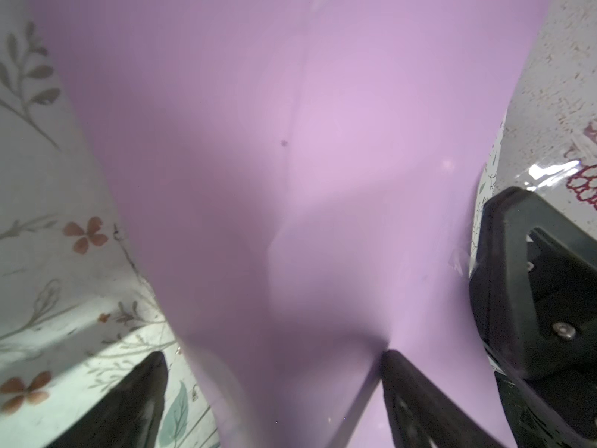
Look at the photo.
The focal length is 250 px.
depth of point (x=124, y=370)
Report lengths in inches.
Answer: 3.9 inches.
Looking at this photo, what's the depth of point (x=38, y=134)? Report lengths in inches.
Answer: 2.6 inches.
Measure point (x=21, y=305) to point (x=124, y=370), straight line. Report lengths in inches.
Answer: 1.8 inches.
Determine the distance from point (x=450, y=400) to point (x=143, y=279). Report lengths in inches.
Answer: 4.3 inches.
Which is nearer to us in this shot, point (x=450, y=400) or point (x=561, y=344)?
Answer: Point (x=450, y=400).
